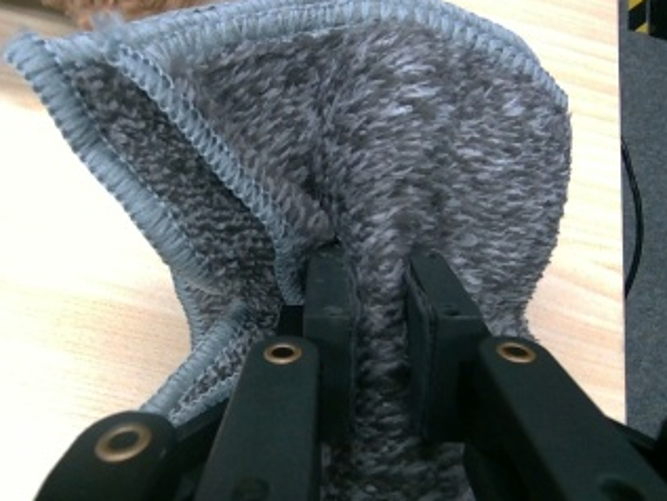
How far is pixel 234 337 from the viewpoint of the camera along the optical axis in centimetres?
11.3

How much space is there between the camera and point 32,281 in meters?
0.17

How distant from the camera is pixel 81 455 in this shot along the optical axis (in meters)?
0.05

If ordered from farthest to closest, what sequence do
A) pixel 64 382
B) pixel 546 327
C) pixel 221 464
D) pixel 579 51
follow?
pixel 579 51 > pixel 546 327 > pixel 64 382 > pixel 221 464

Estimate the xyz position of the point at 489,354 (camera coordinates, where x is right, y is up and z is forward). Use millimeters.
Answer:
(24, -16, 71)

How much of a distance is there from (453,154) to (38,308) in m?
0.15

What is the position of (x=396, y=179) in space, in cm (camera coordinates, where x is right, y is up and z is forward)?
(1.3, 1.5, 9.8)

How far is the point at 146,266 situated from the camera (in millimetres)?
175

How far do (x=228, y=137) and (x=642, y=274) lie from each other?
3.565 ft

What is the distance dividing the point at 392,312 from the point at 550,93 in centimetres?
6.7

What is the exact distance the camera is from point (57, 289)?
17.0cm

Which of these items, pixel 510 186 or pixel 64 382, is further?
pixel 64 382

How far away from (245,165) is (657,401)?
1.04 m

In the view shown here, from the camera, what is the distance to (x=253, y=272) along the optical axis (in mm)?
110

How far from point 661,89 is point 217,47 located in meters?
1.38

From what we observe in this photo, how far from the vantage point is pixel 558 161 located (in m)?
0.12

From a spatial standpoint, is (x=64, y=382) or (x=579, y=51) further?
(x=579, y=51)

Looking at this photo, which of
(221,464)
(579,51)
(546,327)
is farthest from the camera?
(579,51)

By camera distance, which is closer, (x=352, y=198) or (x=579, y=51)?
(x=352, y=198)

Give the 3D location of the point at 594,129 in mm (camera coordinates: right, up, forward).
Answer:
(126, 58, 220)

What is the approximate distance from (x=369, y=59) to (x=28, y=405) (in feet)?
0.52

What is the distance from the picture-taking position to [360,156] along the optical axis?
0.10 metres

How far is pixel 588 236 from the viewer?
0.20m
